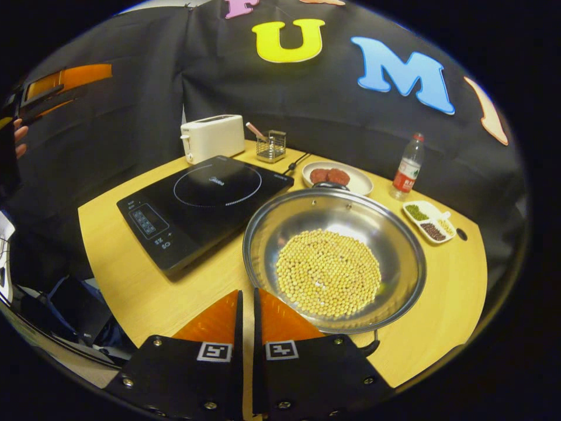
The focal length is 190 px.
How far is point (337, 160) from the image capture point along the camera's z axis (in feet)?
2.16

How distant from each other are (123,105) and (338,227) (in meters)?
1.20

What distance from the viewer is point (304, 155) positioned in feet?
2.17

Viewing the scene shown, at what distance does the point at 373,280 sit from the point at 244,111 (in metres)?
0.83

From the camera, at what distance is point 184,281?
228 mm

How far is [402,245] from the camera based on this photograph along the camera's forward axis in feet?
0.87

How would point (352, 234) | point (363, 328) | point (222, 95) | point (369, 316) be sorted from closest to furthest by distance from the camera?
point (363, 328) < point (369, 316) < point (352, 234) < point (222, 95)

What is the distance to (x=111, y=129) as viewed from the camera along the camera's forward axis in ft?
1.95

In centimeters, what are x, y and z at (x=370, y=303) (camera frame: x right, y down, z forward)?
(13.7, 14.5, 21.6)

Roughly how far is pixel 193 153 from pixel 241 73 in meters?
0.50

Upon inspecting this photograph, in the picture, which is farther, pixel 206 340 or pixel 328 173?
pixel 328 173

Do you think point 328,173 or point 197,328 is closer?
point 197,328

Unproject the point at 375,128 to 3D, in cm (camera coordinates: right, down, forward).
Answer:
(33.1, -30.2, 51.3)

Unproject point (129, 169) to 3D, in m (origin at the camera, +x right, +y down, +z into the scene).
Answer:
(-0.851, -0.281, 0.796)

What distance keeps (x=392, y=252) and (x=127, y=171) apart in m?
1.22

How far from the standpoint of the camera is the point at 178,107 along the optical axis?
2.666ft

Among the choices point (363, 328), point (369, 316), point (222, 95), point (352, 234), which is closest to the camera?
point (363, 328)

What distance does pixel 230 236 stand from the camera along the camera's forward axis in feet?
1.03

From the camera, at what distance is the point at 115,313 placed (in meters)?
0.15

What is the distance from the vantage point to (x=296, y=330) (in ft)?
0.28

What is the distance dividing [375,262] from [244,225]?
244mm

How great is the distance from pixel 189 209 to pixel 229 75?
77.3cm

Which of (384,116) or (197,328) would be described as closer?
(197,328)
